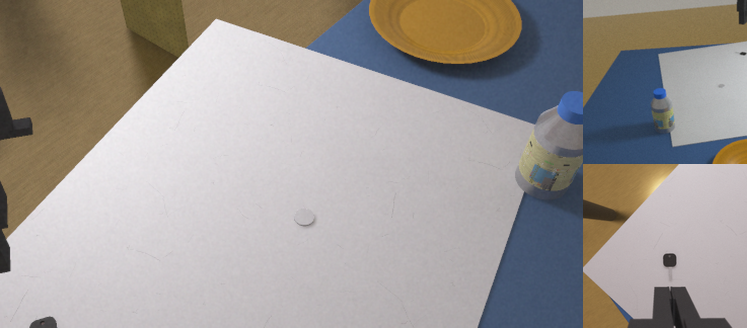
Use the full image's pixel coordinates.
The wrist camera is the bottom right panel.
What distance is the key at pixel column 669, row 262 from the camera at? Use cm. Just the number.
=> 24.8
Where along the depth axis is the point at column 583, row 226, counting from the camera? Use cm. Just the number.
=> 110.3
From where the camera sits, does the point at column 586, row 255 lie nearer than the point at column 620, row 294? (yes/no)
=> no
Measure how far the point at column 586, row 255 and the key at pixel column 669, row 262 are from each other. Use cm. Just the number.
=> 106.7
